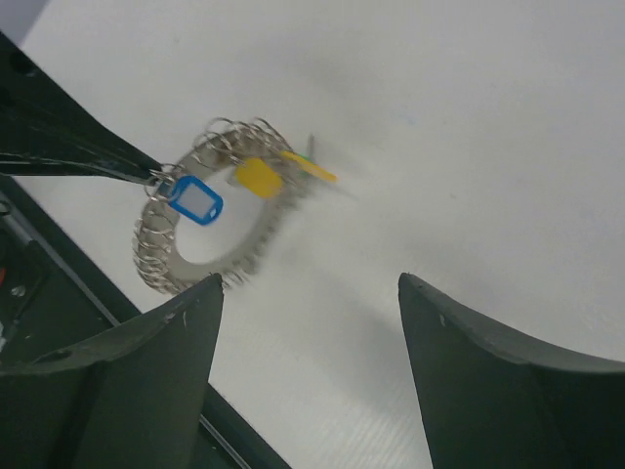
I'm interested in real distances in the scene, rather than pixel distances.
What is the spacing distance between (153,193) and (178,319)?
128 millimetres

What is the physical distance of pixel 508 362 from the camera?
0.227ft

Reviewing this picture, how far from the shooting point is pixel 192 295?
119 mm

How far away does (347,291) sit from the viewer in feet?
1.061

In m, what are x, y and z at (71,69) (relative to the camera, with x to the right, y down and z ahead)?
(-0.338, -0.237, 0.526)

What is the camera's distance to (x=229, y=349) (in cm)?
35.0

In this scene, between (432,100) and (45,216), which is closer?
(432,100)

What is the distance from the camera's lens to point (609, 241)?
0.871ft

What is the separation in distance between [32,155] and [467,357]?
18.0cm

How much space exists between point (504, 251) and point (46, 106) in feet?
0.968

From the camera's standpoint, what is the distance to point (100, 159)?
0.595 feet

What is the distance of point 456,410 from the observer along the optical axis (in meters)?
0.092

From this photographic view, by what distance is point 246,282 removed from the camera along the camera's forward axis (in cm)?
35.8

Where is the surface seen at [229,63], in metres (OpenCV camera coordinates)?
(-0.095, -0.197, 0.425)

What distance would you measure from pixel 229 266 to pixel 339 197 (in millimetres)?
125

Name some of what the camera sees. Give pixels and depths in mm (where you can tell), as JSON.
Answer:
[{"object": "white table", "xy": [469, 117], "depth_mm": 319}, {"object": "keyring", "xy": [154, 256]}, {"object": "keys", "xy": [258, 177], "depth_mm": 266}]

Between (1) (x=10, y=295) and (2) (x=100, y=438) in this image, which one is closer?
(2) (x=100, y=438)
